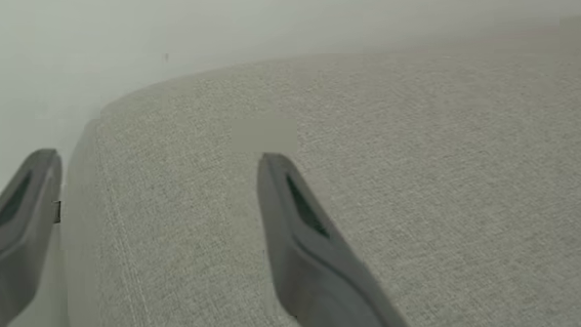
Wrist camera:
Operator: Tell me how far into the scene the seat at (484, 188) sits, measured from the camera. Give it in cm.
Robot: Around 30.8 centimetres
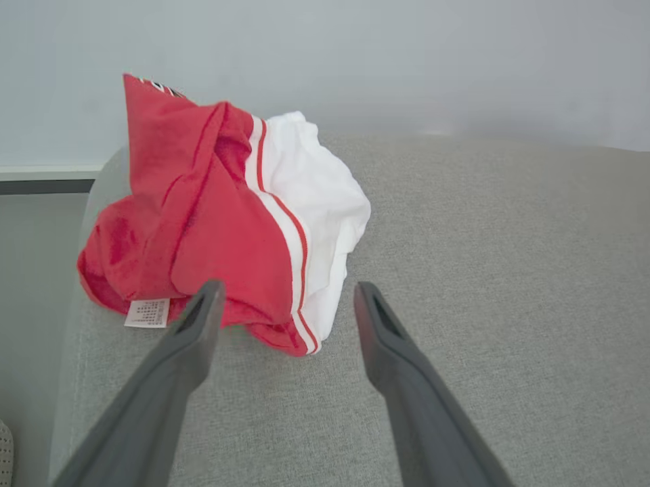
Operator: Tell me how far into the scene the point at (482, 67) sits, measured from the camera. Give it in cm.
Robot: Around 54.1 centimetres
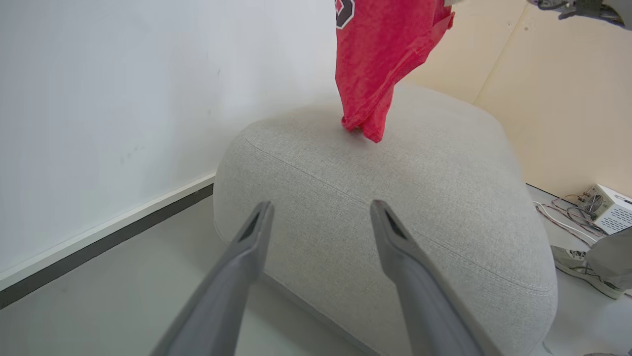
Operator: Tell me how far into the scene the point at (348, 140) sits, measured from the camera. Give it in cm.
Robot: Around 41.0 centimetres
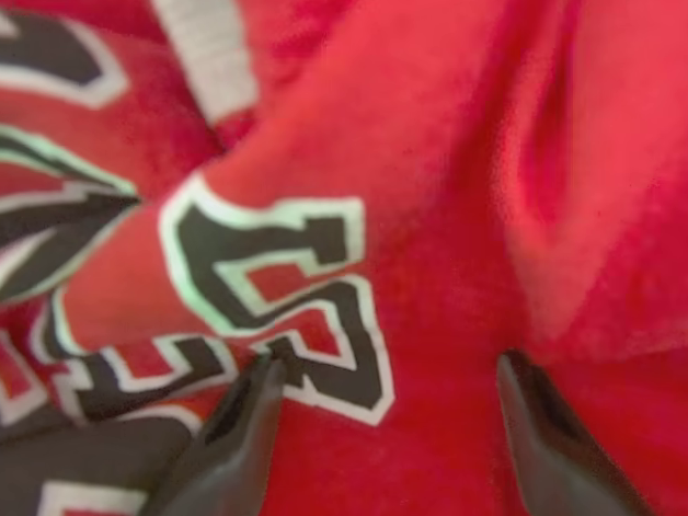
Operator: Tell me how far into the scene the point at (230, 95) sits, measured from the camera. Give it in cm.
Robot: Around 8.2 centimetres
